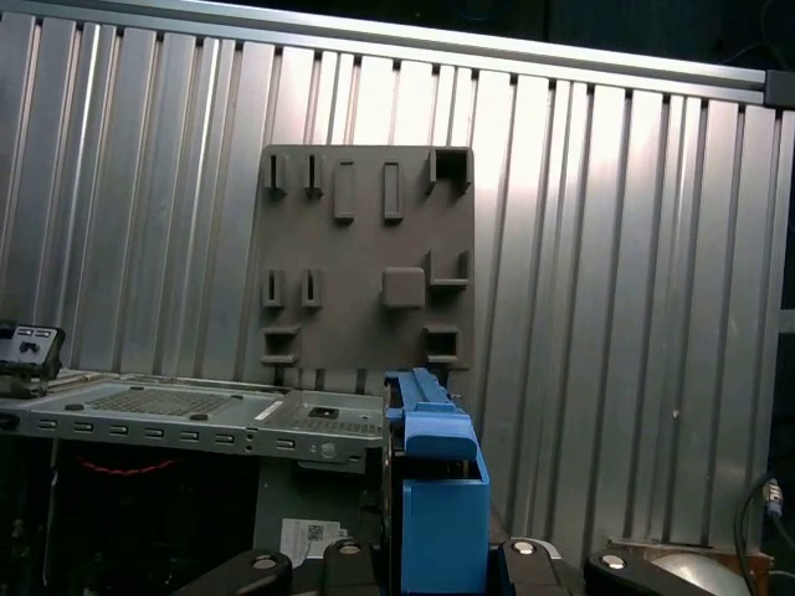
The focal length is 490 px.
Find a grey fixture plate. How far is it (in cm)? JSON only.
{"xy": [368, 256], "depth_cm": 47.5}
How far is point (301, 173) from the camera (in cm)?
47.6
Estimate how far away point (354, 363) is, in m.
0.472
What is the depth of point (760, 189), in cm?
49.7
